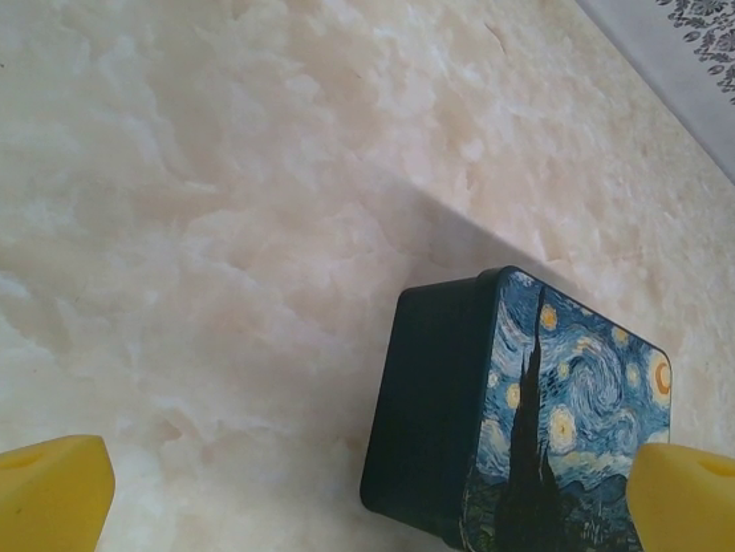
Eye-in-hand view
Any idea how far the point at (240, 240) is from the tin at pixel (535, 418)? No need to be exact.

approximately 16 centimetres

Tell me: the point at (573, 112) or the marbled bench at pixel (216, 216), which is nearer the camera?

the marbled bench at pixel (216, 216)

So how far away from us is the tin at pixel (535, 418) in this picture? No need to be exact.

approximately 24 centimetres

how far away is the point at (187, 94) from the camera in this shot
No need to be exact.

approximately 24 centimetres

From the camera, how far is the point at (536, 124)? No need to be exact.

approximately 41 centimetres

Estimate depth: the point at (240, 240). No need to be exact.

approximately 25 centimetres

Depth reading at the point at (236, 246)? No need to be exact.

approximately 25 centimetres

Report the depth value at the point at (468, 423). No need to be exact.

approximately 22 centimetres

